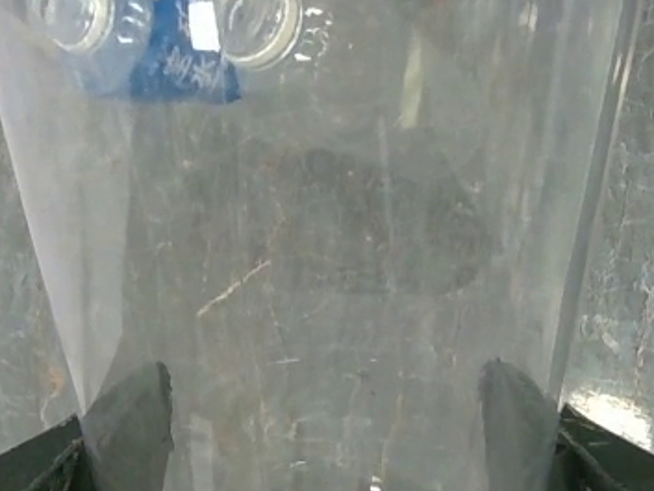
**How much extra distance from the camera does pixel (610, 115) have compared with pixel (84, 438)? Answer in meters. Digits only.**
0.265

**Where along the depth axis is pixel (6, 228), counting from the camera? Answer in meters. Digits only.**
0.558

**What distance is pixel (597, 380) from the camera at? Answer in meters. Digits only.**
0.367

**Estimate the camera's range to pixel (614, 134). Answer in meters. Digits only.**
0.365

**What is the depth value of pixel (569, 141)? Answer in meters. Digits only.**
0.352

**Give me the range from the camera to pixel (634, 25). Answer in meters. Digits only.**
0.363

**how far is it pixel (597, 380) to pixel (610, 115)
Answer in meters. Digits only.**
0.135

